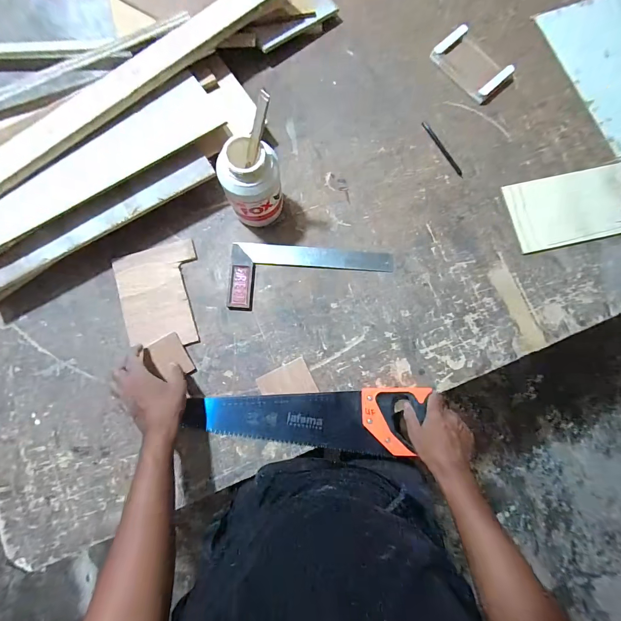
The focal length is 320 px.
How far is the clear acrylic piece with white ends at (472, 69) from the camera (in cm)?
67.3
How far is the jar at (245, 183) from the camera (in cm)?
55.0
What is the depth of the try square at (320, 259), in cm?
60.5
